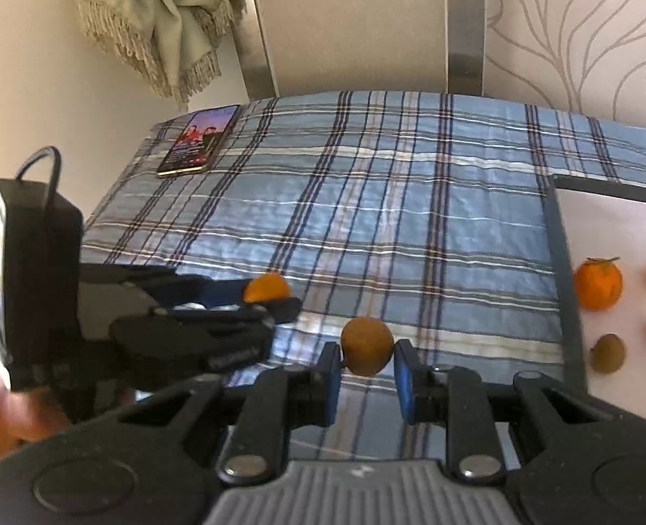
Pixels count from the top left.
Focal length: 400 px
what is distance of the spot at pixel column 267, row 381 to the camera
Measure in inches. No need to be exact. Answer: Close to 4 inches.
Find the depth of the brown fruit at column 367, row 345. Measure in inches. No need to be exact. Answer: Close to 5 inches.
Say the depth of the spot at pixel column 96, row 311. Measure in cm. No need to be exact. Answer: Somewhere near 16 centimeters.
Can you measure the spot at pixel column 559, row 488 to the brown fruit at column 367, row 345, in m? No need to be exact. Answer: Around 0.09 meters, point to point.
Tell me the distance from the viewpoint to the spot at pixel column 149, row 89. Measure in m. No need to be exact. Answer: That's 0.56 meters.
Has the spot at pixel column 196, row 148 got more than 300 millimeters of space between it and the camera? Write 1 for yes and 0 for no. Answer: 1
